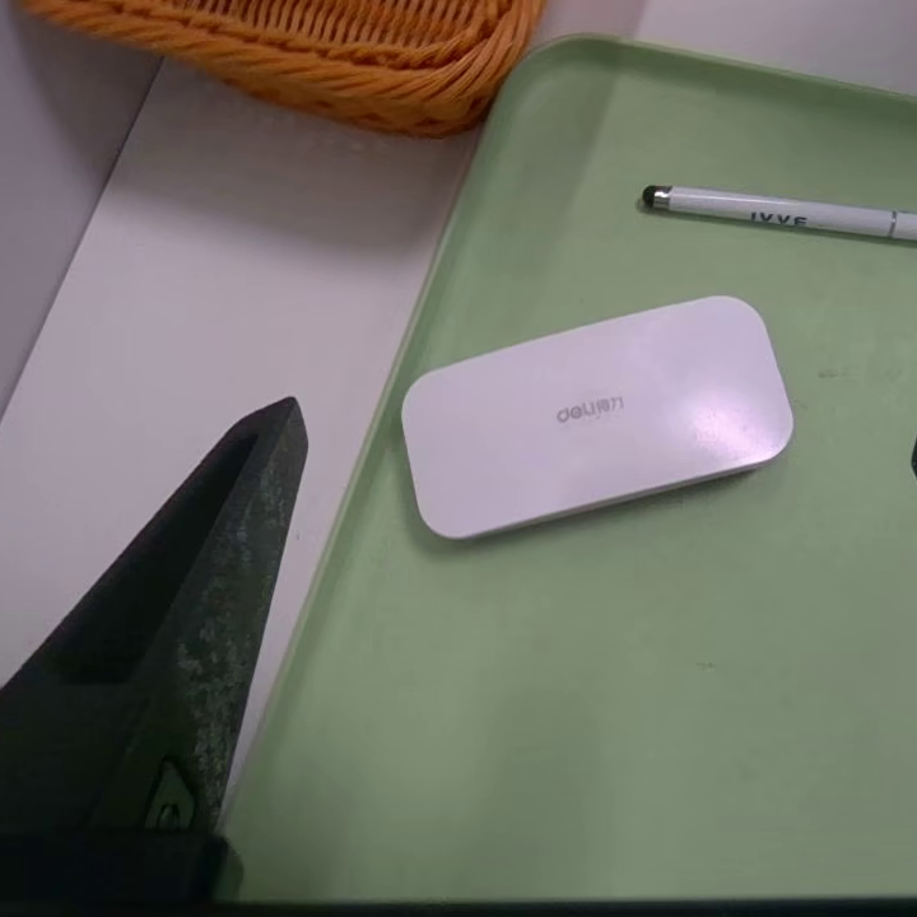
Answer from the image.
(1) gripper aperture needed for the white case in centimeters? Just the number.
Solution: 6.1
(2) Could you tell me how long the white case is in the real world in centimeters? Just the number.
Solution: 12.9
(3) The pen at pixel 894,224 is how far from the green tray at pixel 657,696 in centimeters? Just the number.
Solution: 18.8
